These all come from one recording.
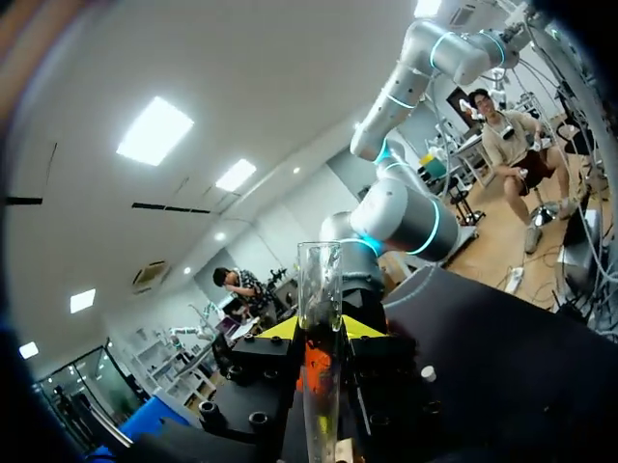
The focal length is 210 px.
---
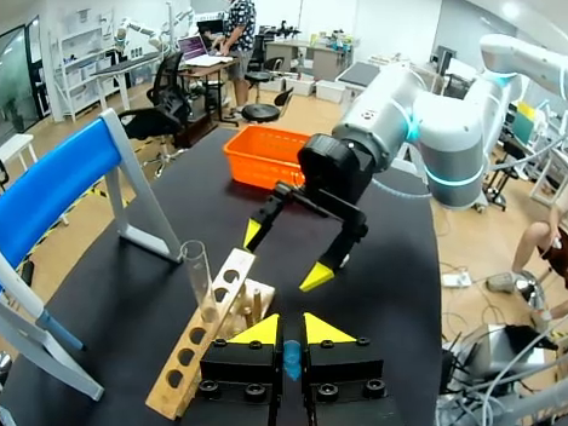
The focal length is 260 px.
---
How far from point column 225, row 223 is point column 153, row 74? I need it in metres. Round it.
The distance is about 4.6 meters.
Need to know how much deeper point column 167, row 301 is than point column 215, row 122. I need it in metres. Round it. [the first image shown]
2.4 meters more distance.
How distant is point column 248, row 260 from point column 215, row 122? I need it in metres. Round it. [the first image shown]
It's about 4.1 meters.
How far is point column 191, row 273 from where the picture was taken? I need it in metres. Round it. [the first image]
Maybe 4.9 meters.
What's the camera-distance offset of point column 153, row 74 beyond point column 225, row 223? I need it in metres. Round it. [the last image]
Looks like 3.1 meters.
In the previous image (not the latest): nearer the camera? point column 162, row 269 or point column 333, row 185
The nearer one is point column 162, row 269.
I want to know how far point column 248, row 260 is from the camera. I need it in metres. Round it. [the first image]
That's 5.3 meters.
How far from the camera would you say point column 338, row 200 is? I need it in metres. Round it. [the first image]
5.2 meters from the camera.
